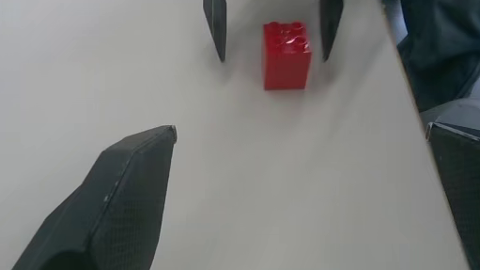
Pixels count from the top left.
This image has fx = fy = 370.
> To grasp the red cube at 286,51, what opening width is needed? Reply in plain English.
My estimate is 3.1 centimeters.
> what is distance of the red cube at 286,51 to the camera
Reply in plain English.
It's roughly 24.3 centimeters from the lens.
> How long is the red cube at 286,51 in reality? Reply in plain English.
4.5 centimeters or so.
